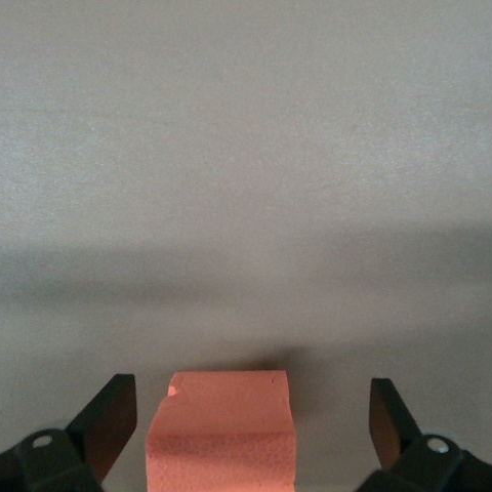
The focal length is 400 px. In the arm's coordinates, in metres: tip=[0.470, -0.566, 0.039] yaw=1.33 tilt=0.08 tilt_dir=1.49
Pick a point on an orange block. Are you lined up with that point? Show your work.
Orange block: pixel (221, 431)
Going straight down, the gripper lands at: (254, 400)
Gap right in the image ≈ -0.012 m
Gap up in the image ≈ -0.004 m
Image right, in the arm's axes = (cos(yaw), sin(yaw)) = (cos(1.33), sin(1.33)) = (0.238, 0.971)
Image up, in the arm's axes = (-sin(yaw), cos(yaw)) = (-0.971, 0.238)
Move = gap right × image right + gap up × image up = -0.012 × (0.238, 0.971) + (-0.004) × (-0.971, 0.238) = (0.001, -0.013) m
New position = tip + move = (0.470, -0.566) + (0.001, -0.013) = (0.471, -0.579) m
Distance to move = √(0.001² + (-0.013)²) = 0.013 m
Lined up (within 0.02 m)? 0.013 < 0.02, so yes
